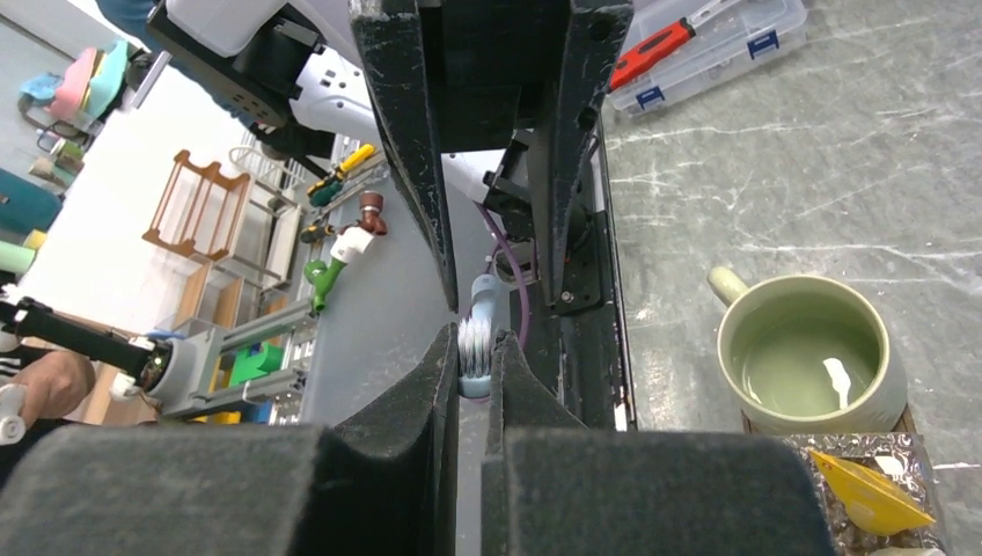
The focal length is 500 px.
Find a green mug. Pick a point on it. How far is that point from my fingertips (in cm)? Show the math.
Where the fingertips would meet: pixel (480, 338), depth ≈ 14.9 cm
Green mug: pixel (813, 373), depth ≈ 35.8 cm
Forward = object depth - fingertip depth = 35.8 - 14.9 = 20.9 cm
Right of the fingertips ≈ 23.1 cm
Down from the fingertips ≈ 5.2 cm
Straight-line distance = √(forward² + right² + down²) = √(20.9² + 23.1² + 5.2²) = 31.6 cm
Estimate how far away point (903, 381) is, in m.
0.304
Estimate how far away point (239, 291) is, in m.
2.516
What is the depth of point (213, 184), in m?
2.581
